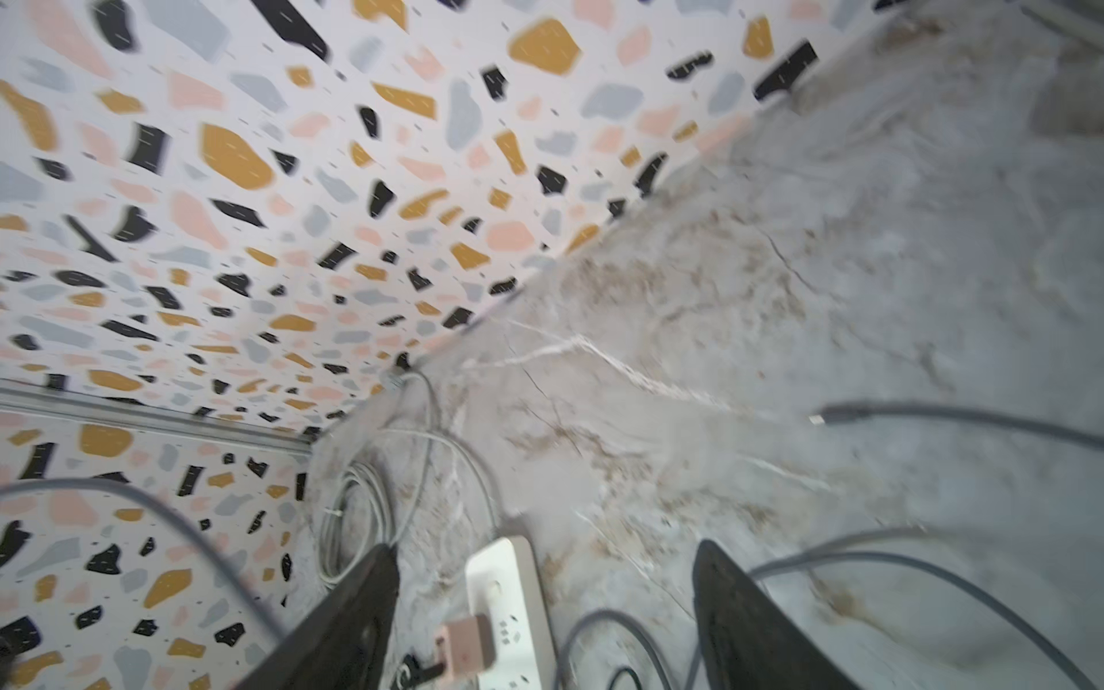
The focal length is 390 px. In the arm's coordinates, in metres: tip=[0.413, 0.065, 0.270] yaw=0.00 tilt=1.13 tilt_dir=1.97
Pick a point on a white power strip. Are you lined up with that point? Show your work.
White power strip: at (500, 573)
Spot straight below the gripper: (780, 575)
Error right in the picture ~ -0.241 m
Error up in the picture ~ 0.001 m
Picture right, in the arm's axes = (cos(yaw), sin(yaw)) = (cos(0.00), sin(0.00)) = (1.000, 0.000)
Picture up, in the arm's axes = (-sin(yaw), cos(yaw)) = (0.000, 1.000)
Move = error right * picture right + error up * picture up = -0.241 * (1.000, 0.000) + 0.001 * (0.000, 1.000) = (-0.241, 0.001) m
New position = tip + move = (0.413, 0.065) + (-0.241, 0.001) = (0.172, 0.066) m
Length of the move = sqrt((-0.241)**2 + 0.001**2) = 0.241 m
Lined up (within 0.02 m)? 0.241 >= 0.02, so no
